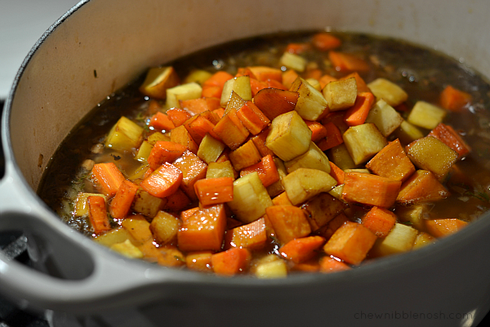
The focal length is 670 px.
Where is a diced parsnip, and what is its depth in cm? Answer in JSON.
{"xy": [306, 184], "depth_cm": 29.5}
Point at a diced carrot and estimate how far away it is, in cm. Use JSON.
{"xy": [370, 189], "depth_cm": 30.4}
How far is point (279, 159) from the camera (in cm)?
31.3
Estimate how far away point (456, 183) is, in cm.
33.3
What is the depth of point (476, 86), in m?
0.401
